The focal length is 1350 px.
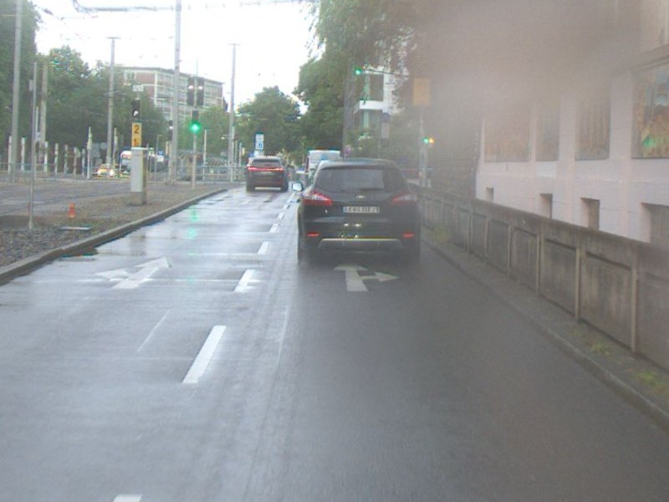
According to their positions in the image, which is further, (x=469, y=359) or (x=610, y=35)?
(x=610, y=35)

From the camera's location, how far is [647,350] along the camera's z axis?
971 cm

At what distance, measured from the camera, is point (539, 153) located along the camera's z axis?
2737cm

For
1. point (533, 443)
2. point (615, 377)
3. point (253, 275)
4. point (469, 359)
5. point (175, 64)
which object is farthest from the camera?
point (175, 64)

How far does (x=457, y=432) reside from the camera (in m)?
7.67

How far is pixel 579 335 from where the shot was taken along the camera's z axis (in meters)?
10.9

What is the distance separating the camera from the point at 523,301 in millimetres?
13514

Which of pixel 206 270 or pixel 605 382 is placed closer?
pixel 605 382

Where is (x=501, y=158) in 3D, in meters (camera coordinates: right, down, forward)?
(3.96, -2.08, 31.85)

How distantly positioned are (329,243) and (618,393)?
33.9 feet

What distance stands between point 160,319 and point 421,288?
403cm

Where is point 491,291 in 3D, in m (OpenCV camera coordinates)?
(1.77, 0.44, 15.19)

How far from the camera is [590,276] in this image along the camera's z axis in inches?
460

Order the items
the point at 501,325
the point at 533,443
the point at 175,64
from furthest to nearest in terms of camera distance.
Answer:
the point at 175,64 > the point at 501,325 > the point at 533,443

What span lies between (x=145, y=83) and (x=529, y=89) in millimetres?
18121

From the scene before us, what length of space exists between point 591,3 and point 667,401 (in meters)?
15.9

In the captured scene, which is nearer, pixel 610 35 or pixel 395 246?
pixel 395 246

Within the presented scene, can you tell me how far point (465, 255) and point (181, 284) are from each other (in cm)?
537

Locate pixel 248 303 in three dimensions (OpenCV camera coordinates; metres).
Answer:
(-0.88, 0.51, 13.98)

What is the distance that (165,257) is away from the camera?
20.2 meters

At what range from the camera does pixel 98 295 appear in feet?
47.3

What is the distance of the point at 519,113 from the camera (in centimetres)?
2912

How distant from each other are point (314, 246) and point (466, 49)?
82.3 ft
